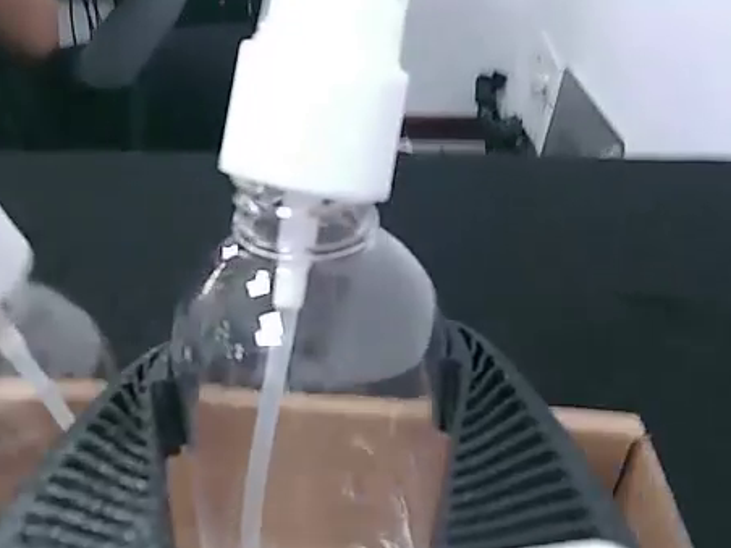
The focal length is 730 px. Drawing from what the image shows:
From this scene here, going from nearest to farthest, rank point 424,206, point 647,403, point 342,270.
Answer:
point 342,270 → point 647,403 → point 424,206

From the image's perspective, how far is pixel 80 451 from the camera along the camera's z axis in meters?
0.098

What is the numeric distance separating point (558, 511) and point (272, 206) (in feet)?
0.174

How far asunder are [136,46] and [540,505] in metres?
0.770

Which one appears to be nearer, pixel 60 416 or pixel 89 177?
pixel 60 416

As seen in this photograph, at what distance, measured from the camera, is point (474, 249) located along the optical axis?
0.929 ft

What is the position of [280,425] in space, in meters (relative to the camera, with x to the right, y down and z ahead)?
(-0.013, 0.023, 0.111)

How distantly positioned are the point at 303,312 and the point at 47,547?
0.043m

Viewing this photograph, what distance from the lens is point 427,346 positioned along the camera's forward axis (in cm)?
11.6

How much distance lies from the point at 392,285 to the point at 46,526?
56 millimetres

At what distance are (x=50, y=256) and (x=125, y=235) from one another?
2.8 cm

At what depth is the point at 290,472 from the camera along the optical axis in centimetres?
11.6

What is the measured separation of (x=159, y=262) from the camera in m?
0.273

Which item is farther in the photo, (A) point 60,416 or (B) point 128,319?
(B) point 128,319

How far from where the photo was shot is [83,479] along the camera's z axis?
0.307ft

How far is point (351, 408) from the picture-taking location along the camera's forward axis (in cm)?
11.0

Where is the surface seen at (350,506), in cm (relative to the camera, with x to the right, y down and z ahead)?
(-0.3, 3.7, 12.0)

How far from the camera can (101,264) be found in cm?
27.1

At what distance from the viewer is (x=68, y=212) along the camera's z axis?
0.292m

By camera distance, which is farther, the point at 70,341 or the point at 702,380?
the point at 702,380

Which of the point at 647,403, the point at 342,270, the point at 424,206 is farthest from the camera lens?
the point at 424,206

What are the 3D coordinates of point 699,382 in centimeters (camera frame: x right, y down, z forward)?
(10.6, 3.4, 23.9)
